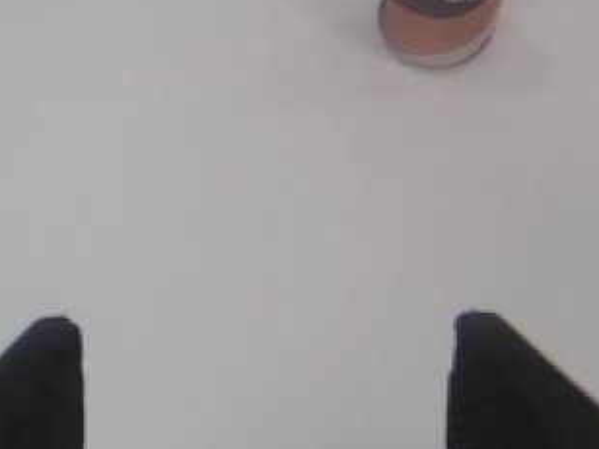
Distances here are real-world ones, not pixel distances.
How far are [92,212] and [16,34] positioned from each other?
12.3 cm

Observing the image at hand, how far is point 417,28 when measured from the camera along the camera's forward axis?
1.484 feet

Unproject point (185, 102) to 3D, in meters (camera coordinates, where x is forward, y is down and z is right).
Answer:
(0.457, -0.059, -0.055)

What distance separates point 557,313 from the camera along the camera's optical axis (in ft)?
1.311

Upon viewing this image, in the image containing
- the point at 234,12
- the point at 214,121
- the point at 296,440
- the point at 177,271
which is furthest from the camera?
the point at 234,12

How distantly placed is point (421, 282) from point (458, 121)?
0.091 metres

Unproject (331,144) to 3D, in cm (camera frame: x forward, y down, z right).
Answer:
(44.4, -3.7, 1.5)

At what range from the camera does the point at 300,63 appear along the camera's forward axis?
0.472 metres

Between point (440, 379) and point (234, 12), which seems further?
point (234, 12)

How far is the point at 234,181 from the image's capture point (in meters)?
0.431

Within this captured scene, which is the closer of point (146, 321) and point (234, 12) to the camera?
point (146, 321)

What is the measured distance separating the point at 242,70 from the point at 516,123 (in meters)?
0.134

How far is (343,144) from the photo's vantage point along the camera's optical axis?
44.4 centimetres

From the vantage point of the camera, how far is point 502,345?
0.110 meters

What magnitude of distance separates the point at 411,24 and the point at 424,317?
0.144 meters

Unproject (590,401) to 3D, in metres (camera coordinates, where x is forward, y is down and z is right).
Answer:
(0.097, 0.017, 0.028)

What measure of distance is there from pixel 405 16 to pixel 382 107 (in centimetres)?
4.5

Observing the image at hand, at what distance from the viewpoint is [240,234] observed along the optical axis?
41.6 cm

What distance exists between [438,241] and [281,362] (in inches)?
3.48

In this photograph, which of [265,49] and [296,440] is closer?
[296,440]

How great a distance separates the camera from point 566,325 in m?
0.397

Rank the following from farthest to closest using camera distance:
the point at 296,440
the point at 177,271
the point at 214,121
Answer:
the point at 214,121, the point at 177,271, the point at 296,440

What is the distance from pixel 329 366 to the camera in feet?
1.259
